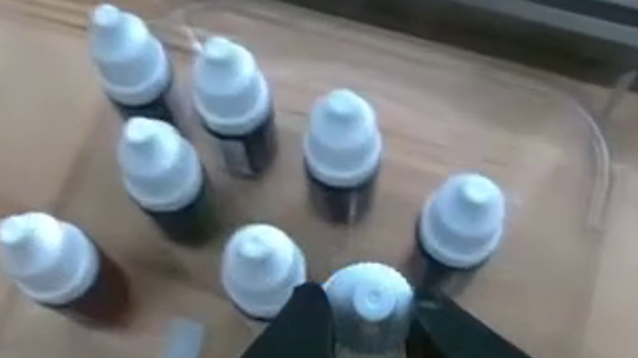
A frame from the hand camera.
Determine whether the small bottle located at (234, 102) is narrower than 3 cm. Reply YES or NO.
YES
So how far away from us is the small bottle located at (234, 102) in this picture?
Looks like 15.7 cm.
